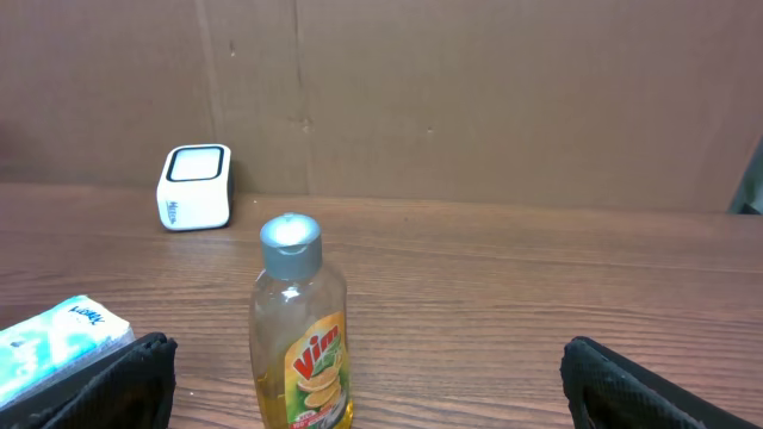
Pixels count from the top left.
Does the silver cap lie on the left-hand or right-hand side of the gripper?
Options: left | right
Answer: left
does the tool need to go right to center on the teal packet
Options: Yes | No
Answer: No
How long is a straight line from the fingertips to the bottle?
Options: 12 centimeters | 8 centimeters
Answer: 12 centimeters
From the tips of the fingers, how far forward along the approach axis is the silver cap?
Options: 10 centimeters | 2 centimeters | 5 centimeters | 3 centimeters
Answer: 10 centimeters
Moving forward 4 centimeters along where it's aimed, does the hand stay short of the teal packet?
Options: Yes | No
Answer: Yes
